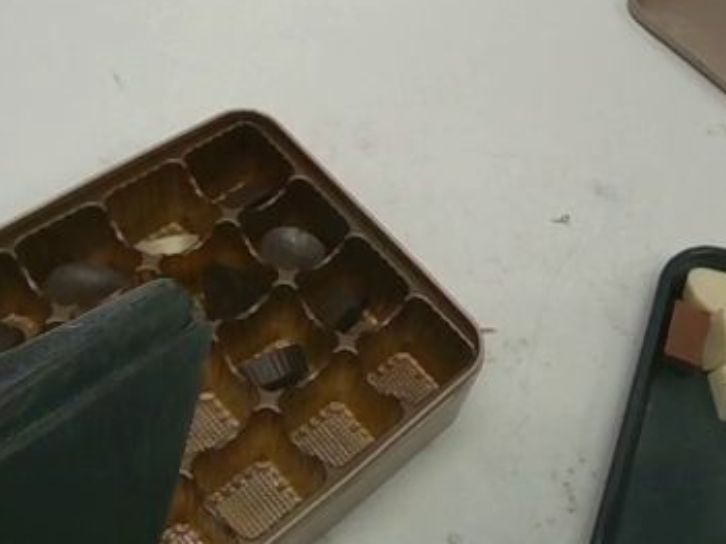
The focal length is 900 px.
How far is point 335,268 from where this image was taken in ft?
1.430

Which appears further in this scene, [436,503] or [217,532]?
[436,503]

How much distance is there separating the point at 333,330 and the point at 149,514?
27.7cm

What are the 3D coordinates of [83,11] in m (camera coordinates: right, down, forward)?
(-0.168, -0.159, 0.558)

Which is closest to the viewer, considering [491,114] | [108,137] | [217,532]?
[217,532]

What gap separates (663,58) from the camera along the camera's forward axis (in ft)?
1.981

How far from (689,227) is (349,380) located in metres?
0.244

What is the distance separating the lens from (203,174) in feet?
1.493

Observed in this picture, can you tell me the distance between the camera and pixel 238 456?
1.283ft

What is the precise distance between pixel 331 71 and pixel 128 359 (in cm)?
45.2

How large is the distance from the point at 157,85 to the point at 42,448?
1.493ft

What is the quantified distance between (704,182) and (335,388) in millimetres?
288

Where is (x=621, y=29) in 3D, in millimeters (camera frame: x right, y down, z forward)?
(186, -174, 614)

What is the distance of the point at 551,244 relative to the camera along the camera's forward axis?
50.8 cm

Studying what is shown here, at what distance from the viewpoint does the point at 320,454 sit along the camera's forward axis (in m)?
0.408

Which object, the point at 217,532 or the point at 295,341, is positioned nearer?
the point at 217,532

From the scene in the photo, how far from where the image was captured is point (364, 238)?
430 millimetres

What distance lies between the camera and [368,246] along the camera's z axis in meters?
0.429

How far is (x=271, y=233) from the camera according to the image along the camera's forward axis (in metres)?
0.449

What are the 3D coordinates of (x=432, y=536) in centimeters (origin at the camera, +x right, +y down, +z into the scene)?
(3.3, 12.0, 41.6)

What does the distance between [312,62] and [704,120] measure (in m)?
0.264

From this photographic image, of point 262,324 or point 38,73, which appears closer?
point 262,324

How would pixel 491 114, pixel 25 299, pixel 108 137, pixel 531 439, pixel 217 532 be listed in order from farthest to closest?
pixel 491 114, pixel 108 137, pixel 531 439, pixel 25 299, pixel 217 532
